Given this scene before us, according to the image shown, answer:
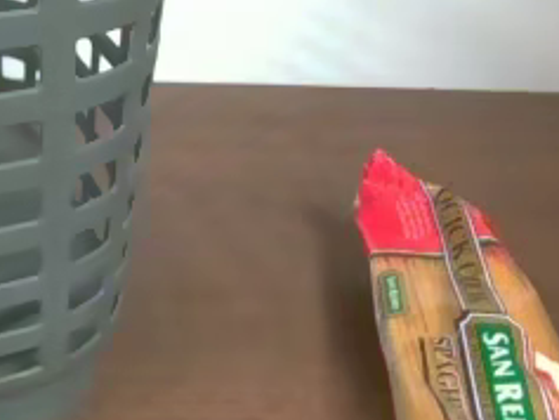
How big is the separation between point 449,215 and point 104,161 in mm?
207

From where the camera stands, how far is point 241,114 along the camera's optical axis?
22.54 inches

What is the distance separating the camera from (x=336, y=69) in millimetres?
632

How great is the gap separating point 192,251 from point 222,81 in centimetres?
24.1

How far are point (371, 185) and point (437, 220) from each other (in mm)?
39

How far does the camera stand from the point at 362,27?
616 mm

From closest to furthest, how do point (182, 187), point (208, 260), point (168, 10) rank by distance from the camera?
point (208, 260) → point (182, 187) → point (168, 10)

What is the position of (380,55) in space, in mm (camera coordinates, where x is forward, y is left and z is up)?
(631, -77, 123)

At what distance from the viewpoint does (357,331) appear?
38.0cm

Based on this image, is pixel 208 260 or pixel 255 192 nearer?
pixel 208 260

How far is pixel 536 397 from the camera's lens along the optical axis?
0.983ft

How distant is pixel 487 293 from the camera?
34.7 centimetres

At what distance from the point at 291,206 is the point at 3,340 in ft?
0.804

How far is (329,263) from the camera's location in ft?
1.396

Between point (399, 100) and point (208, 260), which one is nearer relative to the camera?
point (208, 260)

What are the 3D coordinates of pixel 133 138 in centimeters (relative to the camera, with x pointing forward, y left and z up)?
(23.9, 4.7, 2.3)

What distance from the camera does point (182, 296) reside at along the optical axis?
0.386 m

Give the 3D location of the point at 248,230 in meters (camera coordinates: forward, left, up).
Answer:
(0.443, 0.019, -0.011)

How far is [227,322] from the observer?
0.374 meters

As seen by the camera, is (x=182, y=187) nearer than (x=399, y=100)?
Yes

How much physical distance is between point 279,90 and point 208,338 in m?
0.300

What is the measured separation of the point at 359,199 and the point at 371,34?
0.817 ft

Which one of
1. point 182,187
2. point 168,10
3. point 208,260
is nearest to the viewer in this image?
point 208,260
